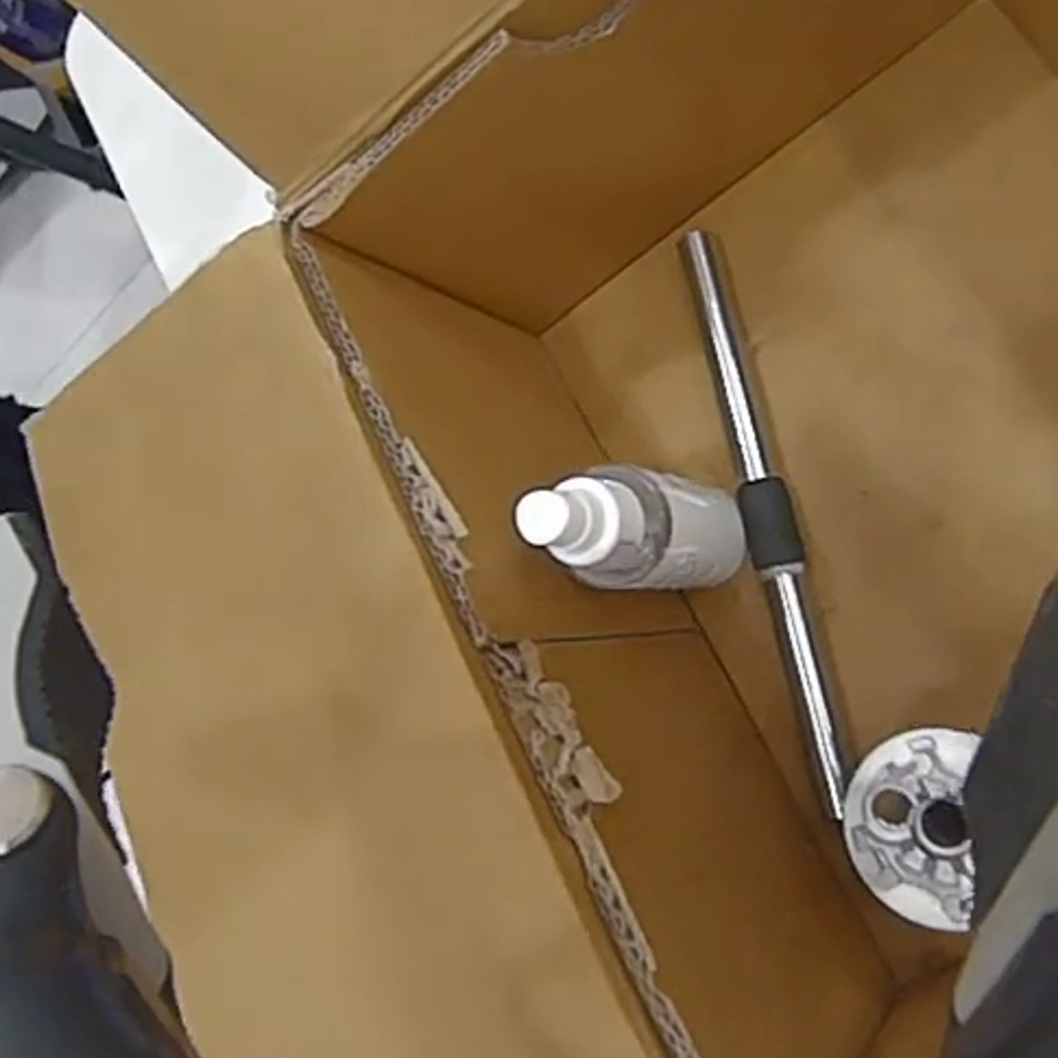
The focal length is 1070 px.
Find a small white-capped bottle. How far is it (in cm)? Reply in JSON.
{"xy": [644, 533], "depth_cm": 32.0}
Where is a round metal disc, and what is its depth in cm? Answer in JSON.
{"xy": [910, 810], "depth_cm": 32.0}
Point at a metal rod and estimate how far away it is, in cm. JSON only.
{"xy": [749, 452], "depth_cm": 39.7}
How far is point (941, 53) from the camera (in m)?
0.404
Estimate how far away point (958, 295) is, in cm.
38.7
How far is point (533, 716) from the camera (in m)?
0.278
